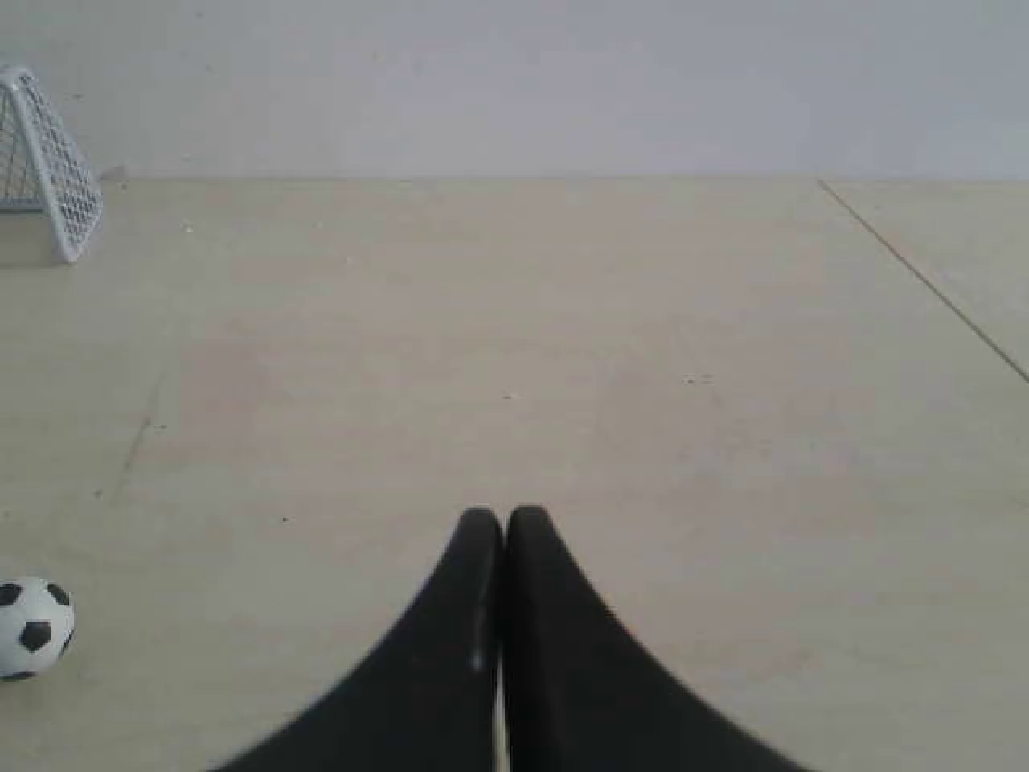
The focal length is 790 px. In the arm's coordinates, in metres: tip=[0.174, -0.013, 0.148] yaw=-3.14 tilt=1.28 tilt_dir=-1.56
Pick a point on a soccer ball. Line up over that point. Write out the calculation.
Soccer ball: at (32, 626)
Where the gripper would land: below the image
Offset right in the image ≈ -0.164 m
Offset up in the image ≈ 0.089 m
Image right, in the arm's axes = (cos(yaw), sin(yaw)) = (cos(-3.14), sin(-3.14)) = (-1.000, -0.002)
Image up, in the arm's axes = (-sin(yaw), cos(yaw)) = (0.002, -1.000)
Move = offset right × image right + offset up × image up = -0.164 × (-1.000, -0.002) + 0.089 × (0.002, -1.000) = (0.164, -0.089) m
Target = tip + move = (0.174, -0.013) + (0.164, -0.089) = (0.338, -0.102) m
Distance to move = √(0.164² + (-0.089)²) = 0.187 m
Lined up to begin with (within 0.02 m)? 0.187 ≥ 0.02, so no
